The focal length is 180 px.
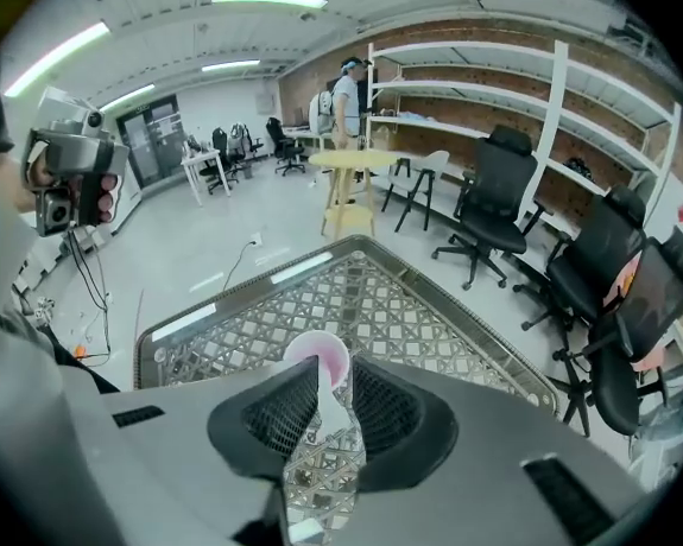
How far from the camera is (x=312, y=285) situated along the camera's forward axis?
38.7 cm

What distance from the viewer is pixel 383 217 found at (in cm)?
192.5

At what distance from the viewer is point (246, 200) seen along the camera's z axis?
2449mm

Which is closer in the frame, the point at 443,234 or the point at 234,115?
the point at 443,234

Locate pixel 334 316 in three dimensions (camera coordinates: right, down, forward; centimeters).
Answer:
(-1.3, 8.2, 33.5)

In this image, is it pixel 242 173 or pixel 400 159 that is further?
pixel 242 173

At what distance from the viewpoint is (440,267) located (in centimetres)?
136.6

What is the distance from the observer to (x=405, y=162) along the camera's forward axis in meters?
1.660

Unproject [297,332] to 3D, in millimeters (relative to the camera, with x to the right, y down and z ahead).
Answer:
(-78, 108, 308)

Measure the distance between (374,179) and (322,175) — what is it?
0.988 m

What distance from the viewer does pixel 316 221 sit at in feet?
6.287

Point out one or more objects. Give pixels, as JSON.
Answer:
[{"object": "white straw", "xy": [324, 402]}]

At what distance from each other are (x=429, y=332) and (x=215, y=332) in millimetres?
407

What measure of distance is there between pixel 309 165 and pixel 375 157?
3.354m

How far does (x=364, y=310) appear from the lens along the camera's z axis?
345 mm

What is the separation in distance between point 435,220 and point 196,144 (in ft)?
14.304

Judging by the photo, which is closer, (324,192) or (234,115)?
(324,192)

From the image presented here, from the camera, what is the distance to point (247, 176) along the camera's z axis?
10.777ft
